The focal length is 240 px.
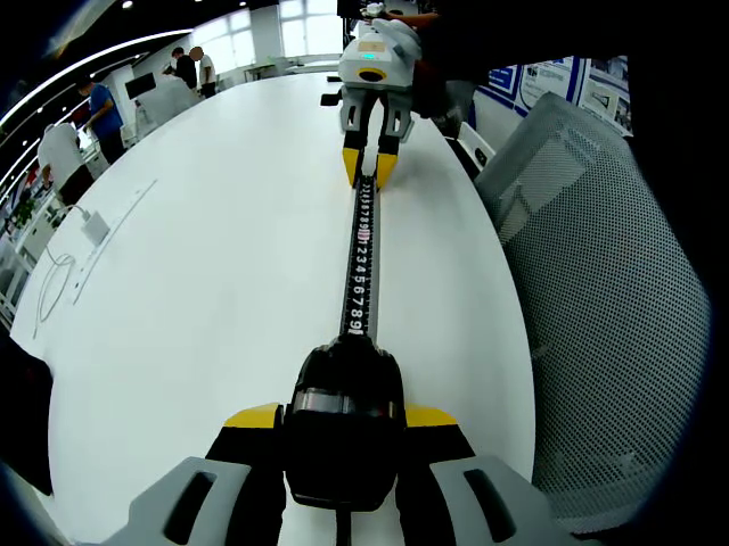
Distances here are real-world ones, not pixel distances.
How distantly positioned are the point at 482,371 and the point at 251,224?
0.266 metres

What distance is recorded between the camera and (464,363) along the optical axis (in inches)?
6.53

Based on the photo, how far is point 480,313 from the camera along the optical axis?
189 mm

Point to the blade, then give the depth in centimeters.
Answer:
(358, 267), 21.0 centimeters

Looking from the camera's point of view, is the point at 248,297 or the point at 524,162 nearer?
the point at 248,297

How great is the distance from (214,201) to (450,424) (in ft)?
1.121

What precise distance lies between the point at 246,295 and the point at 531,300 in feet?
0.926

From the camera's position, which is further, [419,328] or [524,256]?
[524,256]

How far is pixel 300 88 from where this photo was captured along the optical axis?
2.383 feet

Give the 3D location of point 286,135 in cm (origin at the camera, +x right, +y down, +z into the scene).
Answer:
(-12.6, -29.4, 38.9)

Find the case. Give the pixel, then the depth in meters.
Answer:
(346, 403), 0.080 meters

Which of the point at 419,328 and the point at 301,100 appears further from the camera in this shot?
the point at 301,100

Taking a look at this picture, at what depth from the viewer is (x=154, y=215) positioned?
0.272 metres

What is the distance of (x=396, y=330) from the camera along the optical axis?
18.1 centimetres

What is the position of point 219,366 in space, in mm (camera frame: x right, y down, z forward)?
(-103, 61, 161)

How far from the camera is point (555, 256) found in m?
0.185

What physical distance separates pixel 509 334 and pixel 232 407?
0.231m

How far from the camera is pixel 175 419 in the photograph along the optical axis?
0.133m

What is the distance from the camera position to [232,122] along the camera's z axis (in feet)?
1.613
